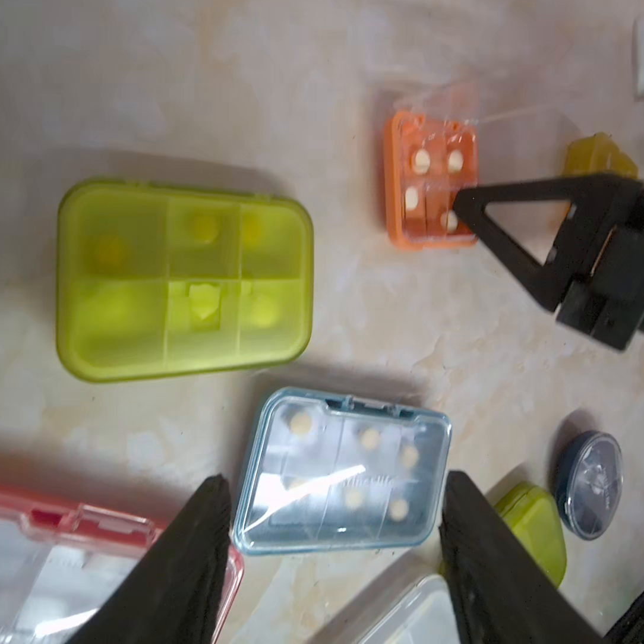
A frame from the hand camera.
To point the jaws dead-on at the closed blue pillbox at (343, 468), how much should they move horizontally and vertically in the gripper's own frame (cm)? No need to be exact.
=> 1 cm right / 8 cm down
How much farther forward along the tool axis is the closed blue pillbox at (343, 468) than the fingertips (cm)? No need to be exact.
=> ~7 cm
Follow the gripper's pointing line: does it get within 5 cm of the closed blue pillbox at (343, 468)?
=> No
